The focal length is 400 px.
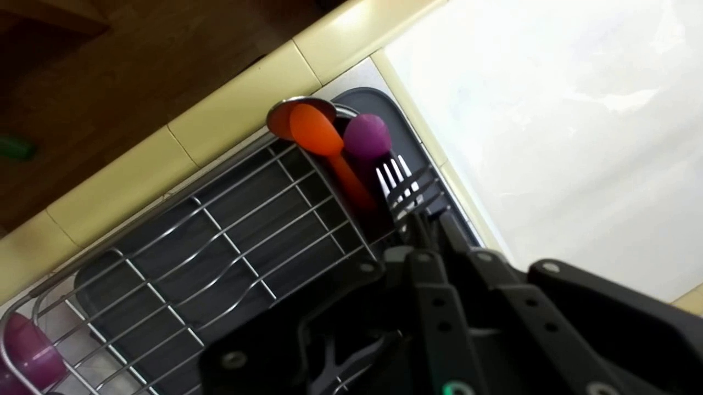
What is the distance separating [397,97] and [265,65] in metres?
0.142

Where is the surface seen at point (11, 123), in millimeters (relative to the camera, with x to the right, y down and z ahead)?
(-1018, -227, 1199)

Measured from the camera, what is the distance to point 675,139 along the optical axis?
0.659 m

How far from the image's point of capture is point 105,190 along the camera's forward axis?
1.368ft

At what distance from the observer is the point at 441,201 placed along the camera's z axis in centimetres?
41.4

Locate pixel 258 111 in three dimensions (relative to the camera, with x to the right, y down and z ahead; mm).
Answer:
(-98, -90, 414)

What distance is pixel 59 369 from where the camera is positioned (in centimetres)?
36.1

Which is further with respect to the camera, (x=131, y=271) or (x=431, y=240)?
(x=131, y=271)

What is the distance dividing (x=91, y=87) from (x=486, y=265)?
1393 millimetres

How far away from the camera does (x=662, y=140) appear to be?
65.8 centimetres

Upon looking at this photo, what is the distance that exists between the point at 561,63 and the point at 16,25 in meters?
1.402

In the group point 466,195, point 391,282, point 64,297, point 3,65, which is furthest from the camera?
point 3,65

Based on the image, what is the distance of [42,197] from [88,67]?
42.8 centimetres

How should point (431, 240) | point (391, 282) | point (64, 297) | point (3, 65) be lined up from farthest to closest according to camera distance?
1. point (3, 65)
2. point (64, 297)
3. point (431, 240)
4. point (391, 282)

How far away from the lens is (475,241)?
1.409ft

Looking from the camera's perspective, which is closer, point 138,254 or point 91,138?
point 138,254

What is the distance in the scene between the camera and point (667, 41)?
63.0 cm

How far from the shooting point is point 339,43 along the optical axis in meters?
0.410

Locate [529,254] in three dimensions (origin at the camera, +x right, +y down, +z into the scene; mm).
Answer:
(295, 94, 678)

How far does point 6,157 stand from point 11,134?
0.072 metres

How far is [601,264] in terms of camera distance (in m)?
0.684

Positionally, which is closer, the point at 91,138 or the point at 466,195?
the point at 466,195

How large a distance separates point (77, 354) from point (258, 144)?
29.1 centimetres
